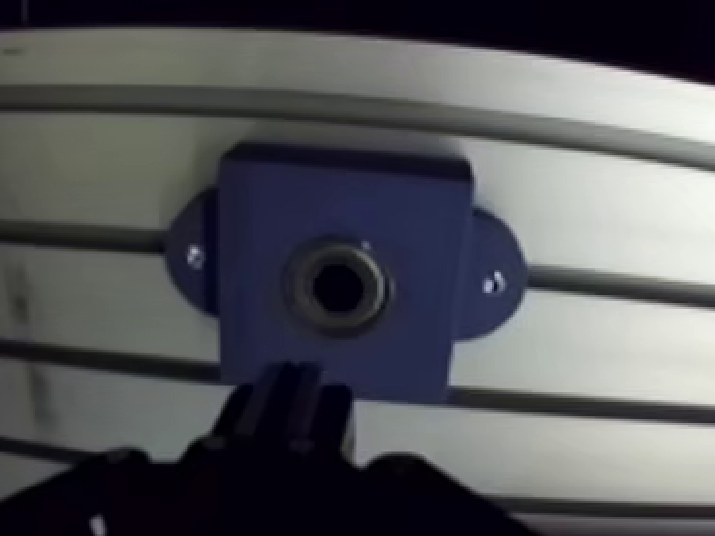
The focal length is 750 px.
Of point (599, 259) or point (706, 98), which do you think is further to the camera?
point (599, 259)

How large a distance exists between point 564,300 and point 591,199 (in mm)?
37

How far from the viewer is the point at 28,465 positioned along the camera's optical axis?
11.78 inches

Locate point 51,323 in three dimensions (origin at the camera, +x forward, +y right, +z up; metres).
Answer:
(0.269, -0.118, -0.020)

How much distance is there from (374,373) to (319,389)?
0.244 ft

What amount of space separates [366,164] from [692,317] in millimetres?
128

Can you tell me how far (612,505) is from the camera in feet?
0.947

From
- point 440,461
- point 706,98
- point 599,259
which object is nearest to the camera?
point 706,98

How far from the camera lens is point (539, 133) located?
0.763 ft

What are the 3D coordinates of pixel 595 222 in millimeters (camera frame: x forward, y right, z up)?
(237, 78, 16)

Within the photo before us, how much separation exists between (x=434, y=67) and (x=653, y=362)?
0.132 meters

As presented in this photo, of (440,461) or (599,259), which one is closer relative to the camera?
(599,259)

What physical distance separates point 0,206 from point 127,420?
9.7 cm

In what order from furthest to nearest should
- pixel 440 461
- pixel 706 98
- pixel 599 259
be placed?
pixel 440 461
pixel 599 259
pixel 706 98

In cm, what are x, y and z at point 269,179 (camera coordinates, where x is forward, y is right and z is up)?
(21.7, -2.6, 2.6)

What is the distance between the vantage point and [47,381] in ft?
0.921

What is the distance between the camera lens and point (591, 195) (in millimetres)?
234

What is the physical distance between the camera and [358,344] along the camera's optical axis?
0.234 metres

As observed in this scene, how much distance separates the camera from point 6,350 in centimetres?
28.0

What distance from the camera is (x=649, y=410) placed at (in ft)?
0.877

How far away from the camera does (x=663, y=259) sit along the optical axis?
0.785 ft

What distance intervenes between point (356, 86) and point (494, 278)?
0.076 metres

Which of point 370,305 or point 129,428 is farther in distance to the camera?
point 129,428
